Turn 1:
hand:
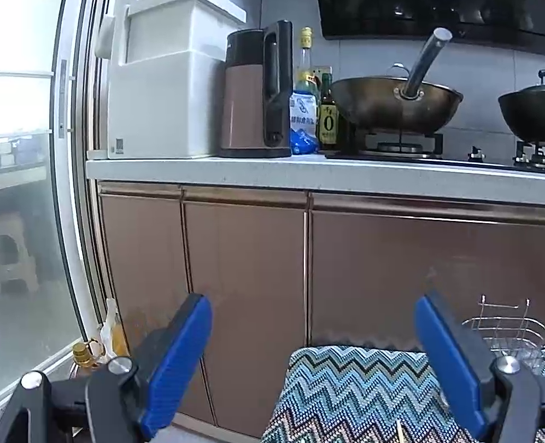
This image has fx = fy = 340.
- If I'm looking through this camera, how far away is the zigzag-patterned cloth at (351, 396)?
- About 45.9 cm.
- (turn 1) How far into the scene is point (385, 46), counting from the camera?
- 93.6 cm from the camera.
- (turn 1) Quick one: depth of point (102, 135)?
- 82.9 cm from the camera.
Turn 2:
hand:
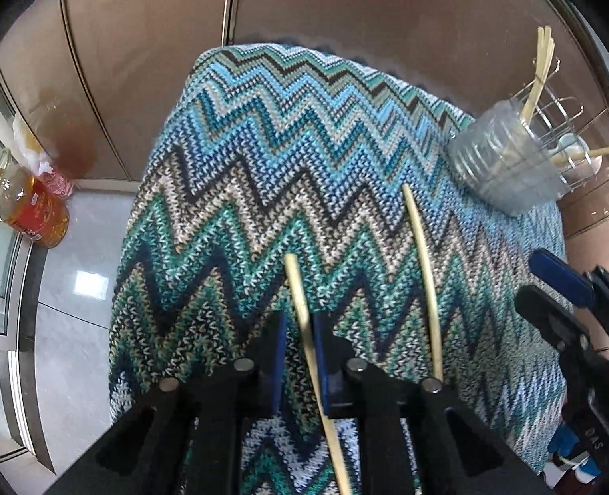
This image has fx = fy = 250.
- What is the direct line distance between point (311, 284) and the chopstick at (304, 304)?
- I'd say 1.1 cm.
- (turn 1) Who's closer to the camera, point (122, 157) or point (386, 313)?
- Looks like point (386, 313).
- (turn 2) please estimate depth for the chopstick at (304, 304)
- Roughly 12.6 cm from the viewpoint.
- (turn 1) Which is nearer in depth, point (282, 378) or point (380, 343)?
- That's point (380, 343).
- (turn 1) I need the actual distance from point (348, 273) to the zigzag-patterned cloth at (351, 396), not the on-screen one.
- About 21.2 cm.
